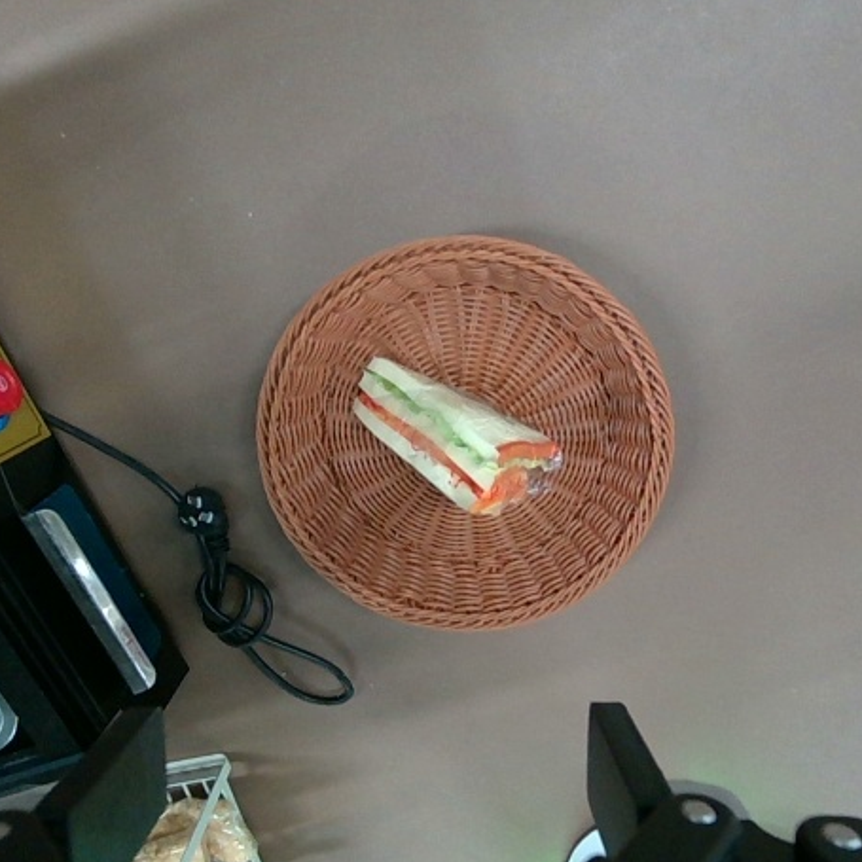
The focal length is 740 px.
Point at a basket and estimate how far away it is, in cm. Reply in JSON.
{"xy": [599, 345], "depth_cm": 51.7}
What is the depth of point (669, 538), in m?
0.588
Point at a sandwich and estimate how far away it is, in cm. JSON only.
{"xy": [453, 438], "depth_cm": 49.5}
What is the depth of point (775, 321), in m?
0.536
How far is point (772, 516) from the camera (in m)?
0.580
